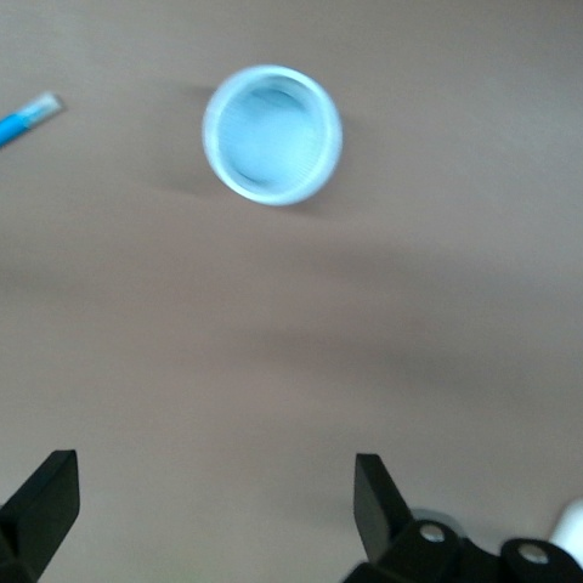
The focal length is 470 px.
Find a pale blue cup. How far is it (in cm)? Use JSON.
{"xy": [272, 126], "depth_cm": 40.1}
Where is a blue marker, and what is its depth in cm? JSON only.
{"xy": [46, 106], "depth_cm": 39.7}
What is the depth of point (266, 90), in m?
0.376
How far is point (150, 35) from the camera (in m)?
0.384
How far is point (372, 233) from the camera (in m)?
0.438
